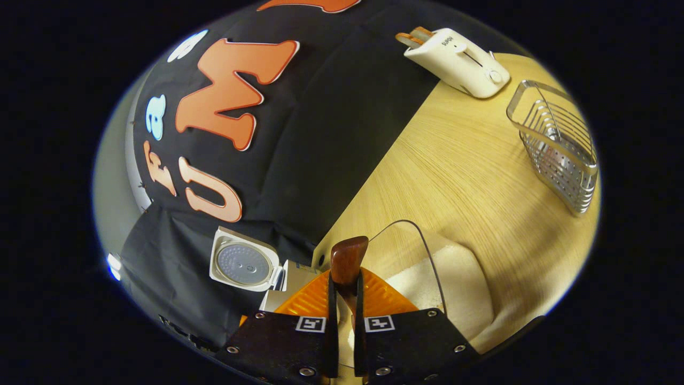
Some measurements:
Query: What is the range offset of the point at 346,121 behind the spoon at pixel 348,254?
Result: 29.9 centimeters.
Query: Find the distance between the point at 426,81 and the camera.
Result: 32.0 centimeters.
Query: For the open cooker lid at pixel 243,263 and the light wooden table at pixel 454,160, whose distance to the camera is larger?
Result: The open cooker lid.
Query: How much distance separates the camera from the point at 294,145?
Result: 43.0 centimeters.
